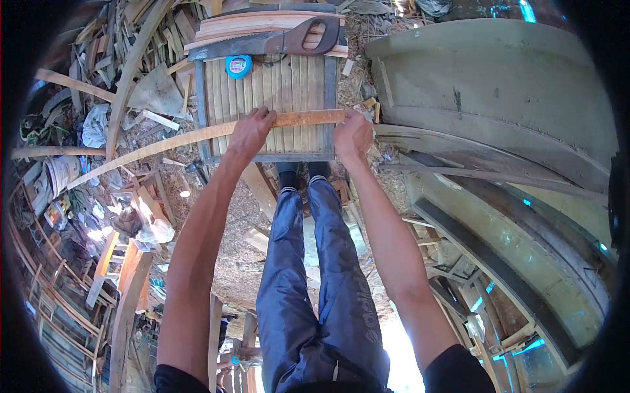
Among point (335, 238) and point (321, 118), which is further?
point (335, 238)

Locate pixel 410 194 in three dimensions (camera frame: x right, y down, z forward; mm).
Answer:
(481, -45, 973)

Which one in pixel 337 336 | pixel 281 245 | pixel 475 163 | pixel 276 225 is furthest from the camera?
pixel 276 225

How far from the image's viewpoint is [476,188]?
506mm

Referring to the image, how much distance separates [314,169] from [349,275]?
0.459 metres

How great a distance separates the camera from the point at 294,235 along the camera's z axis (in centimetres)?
67.1

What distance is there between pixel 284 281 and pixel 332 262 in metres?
0.148

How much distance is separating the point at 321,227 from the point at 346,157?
34.5 centimetres

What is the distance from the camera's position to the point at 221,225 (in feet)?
0.917

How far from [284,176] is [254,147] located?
507 mm

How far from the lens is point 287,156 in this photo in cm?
48.3

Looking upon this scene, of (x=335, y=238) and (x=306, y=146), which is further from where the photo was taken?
(x=335, y=238)

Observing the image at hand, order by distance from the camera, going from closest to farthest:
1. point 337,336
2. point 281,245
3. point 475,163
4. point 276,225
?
point 337,336 < point 475,163 < point 281,245 < point 276,225

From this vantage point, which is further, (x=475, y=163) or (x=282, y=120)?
(x=475, y=163)

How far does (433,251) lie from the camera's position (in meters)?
1.003

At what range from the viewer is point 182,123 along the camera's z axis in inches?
28.07

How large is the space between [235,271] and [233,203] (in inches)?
24.24

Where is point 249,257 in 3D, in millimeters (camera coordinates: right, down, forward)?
(-431, 344, 1184)

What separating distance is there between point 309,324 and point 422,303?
13.13 inches

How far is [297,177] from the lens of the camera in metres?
0.883

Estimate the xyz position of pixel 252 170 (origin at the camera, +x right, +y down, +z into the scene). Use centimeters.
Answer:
(-29.7, -14.4, 87.6)

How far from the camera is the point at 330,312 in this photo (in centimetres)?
44.0

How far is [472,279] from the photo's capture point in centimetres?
114.9
